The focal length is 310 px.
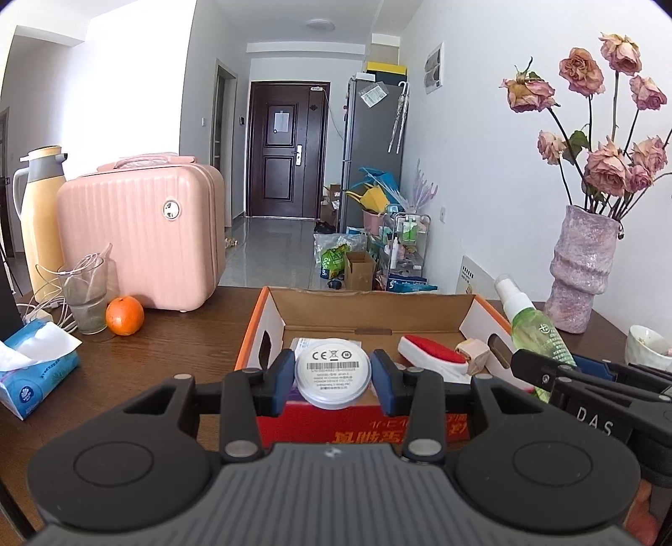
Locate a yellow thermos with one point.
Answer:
(40, 218)

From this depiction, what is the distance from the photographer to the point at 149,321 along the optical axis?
44.3 cm

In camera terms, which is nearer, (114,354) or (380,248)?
(114,354)

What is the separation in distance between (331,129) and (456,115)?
304.6 cm

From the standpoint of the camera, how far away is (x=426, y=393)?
0.280 ft

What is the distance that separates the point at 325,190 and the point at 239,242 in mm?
1685

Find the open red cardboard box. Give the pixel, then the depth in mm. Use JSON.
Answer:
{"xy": [269, 324], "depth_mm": 393}

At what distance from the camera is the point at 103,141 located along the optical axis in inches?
83.65

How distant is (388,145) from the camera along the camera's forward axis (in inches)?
108.98

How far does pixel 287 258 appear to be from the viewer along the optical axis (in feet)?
10.165

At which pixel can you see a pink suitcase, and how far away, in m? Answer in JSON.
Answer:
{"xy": [143, 239], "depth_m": 0.411}

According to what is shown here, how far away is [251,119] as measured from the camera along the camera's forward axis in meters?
4.130

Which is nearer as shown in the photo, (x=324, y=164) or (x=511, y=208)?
(x=511, y=208)

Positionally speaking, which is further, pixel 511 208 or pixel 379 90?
pixel 379 90

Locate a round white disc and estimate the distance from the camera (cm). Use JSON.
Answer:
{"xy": [333, 374], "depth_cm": 12.7}

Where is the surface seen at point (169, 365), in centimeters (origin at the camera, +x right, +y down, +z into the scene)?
(-21.3, 11.0, 35.6)

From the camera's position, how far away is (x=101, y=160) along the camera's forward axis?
2.193 meters

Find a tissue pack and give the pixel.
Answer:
[34,369]

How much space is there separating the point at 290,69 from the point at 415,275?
12.077 feet

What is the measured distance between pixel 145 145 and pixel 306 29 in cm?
249.6

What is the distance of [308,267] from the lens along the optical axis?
289.8 cm

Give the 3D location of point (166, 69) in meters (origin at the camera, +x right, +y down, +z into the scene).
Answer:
(-1.445, -1.805, 1.956)
